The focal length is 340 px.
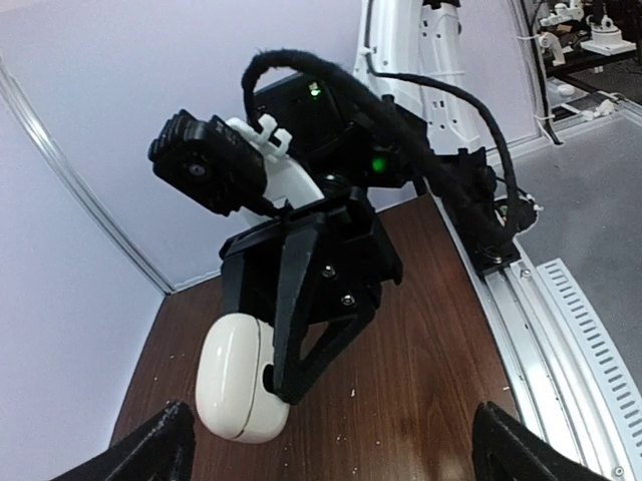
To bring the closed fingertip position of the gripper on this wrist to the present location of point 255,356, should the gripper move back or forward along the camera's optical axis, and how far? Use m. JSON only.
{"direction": "forward", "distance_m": 0.037}

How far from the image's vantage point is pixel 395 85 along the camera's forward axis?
10.87 inches

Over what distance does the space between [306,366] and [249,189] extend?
0.285 feet

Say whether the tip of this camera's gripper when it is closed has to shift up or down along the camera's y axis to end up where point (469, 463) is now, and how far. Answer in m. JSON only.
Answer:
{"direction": "down", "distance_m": 0.158}

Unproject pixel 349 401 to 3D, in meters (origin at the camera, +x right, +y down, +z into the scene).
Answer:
(0.024, 0.186, 0.389)

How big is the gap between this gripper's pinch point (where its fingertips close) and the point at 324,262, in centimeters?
8.4

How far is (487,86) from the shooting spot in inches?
21.56

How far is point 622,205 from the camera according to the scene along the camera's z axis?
1.245 feet

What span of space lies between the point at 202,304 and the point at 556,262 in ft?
2.222

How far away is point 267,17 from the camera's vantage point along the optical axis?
48.4 cm

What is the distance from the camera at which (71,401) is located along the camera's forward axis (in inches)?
19.03

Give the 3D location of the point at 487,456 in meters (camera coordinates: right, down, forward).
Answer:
(0.046, 0.061, 0.080)

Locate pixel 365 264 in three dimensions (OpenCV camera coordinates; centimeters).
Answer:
(2.0, 0.7, 18.7)

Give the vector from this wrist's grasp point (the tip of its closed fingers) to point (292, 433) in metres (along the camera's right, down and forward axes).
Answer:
(-0.049, 0.180, 0.293)

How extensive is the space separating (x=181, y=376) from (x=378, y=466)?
0.412 metres

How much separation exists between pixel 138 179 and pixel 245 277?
25.90 inches

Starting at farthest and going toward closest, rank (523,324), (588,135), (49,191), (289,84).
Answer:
(49,191) > (588,135) > (523,324) > (289,84)

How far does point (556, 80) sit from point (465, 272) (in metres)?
0.761

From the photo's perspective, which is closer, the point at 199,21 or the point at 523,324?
the point at 523,324

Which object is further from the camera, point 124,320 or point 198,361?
point 124,320

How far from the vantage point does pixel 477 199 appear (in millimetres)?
408

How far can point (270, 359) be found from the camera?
135mm

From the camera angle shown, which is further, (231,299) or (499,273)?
(499,273)

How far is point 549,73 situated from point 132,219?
1263mm

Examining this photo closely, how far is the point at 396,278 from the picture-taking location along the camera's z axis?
0.197 metres

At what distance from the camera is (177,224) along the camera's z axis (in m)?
0.751

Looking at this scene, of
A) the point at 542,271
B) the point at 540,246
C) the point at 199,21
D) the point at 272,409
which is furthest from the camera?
the point at 199,21
